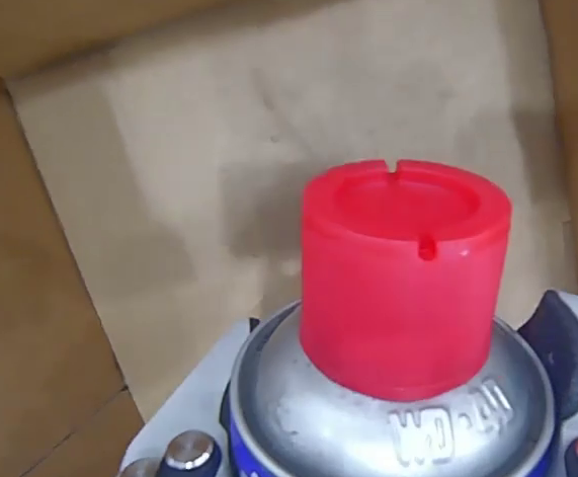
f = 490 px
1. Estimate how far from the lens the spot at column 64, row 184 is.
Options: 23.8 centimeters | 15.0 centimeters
23.8 centimeters
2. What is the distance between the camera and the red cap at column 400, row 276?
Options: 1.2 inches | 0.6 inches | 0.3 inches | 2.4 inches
2.4 inches
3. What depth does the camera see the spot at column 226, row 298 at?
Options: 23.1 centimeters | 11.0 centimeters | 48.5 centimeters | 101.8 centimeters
23.1 centimeters
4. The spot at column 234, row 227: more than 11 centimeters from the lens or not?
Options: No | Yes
Yes
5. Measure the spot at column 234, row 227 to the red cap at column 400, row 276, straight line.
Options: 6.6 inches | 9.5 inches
6.6 inches
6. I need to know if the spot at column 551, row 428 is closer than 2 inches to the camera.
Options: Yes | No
No
